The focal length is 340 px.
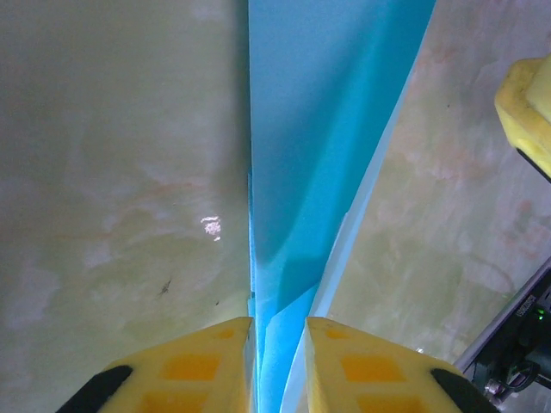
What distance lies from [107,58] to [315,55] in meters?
0.058

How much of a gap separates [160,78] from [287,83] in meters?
0.037

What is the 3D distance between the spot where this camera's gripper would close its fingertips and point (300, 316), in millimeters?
34

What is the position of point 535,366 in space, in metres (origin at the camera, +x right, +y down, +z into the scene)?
(0.254, 0.157, 0.327)

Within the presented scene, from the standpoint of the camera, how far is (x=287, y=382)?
0.425 ft

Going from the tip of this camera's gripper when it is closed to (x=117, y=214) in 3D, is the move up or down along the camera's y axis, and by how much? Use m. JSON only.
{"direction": "up", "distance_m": 0.028}

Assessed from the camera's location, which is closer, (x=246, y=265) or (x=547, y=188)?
(x=246, y=265)

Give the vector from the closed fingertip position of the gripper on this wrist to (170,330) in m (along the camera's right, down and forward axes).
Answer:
(-0.030, 0.005, -0.002)

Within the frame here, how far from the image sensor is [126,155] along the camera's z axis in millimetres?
74

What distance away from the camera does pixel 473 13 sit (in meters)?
0.148

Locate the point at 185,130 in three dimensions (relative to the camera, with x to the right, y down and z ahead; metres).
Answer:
(-0.022, -0.018, 0.081)

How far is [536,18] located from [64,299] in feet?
0.858

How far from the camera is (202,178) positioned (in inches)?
3.44

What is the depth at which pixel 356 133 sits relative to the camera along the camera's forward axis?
0.391ft

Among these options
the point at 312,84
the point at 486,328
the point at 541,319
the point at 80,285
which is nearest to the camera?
the point at 80,285

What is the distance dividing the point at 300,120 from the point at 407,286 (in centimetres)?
11.9

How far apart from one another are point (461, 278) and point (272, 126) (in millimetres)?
195

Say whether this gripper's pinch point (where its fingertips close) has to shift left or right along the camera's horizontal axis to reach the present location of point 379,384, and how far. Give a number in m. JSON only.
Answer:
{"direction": "right", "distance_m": 0.017}

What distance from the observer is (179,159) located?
8.2 cm

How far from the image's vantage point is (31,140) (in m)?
0.063

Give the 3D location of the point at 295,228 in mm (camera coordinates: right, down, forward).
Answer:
(7, 7, 113)

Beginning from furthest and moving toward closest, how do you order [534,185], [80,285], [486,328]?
[486,328] → [534,185] → [80,285]

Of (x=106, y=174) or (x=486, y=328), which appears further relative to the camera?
(x=486, y=328)

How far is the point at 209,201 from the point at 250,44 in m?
0.042

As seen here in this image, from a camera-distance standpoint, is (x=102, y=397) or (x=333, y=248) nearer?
(x=102, y=397)

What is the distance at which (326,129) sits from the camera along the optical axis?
4.32 inches

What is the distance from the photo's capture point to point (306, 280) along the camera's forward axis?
12.4 centimetres
